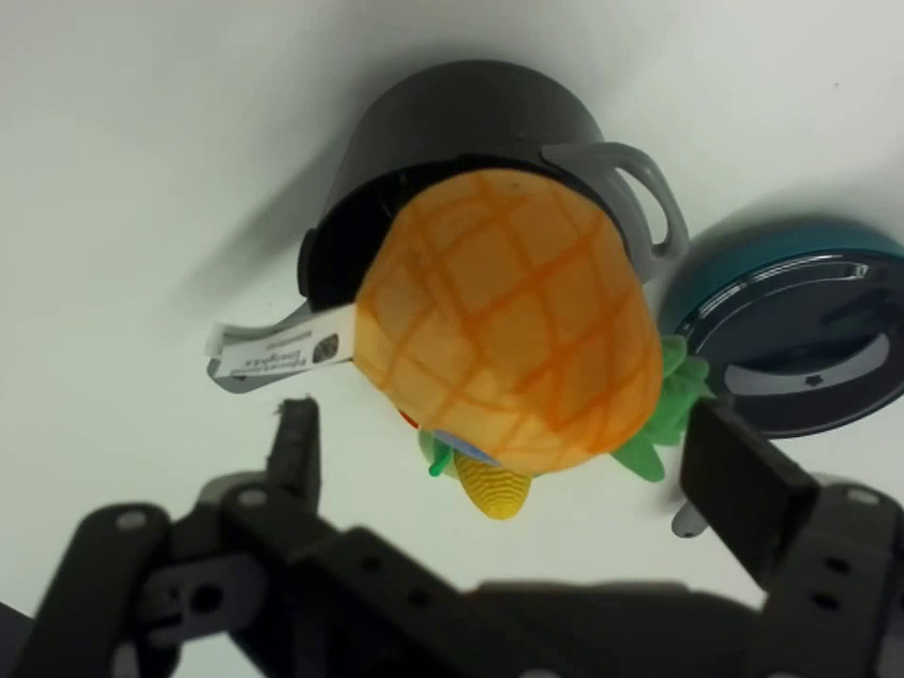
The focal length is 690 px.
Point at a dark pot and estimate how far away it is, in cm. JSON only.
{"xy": [481, 114], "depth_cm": 22.6}
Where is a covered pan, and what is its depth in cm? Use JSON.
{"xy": [806, 330], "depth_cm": 30.4}
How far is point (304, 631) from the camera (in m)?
0.098
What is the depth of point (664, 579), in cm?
50.6
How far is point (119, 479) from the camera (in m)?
0.497
